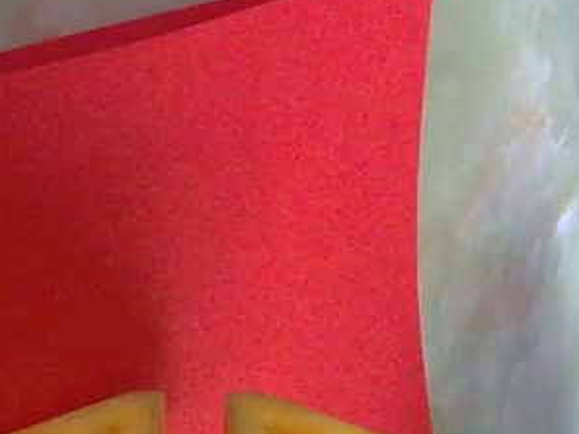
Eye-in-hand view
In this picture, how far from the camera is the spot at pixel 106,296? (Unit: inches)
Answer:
3.5 inches
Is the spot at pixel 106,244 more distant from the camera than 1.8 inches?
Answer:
yes
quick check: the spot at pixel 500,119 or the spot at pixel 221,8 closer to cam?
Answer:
the spot at pixel 221,8
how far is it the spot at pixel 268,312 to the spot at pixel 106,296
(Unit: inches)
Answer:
1.3 inches
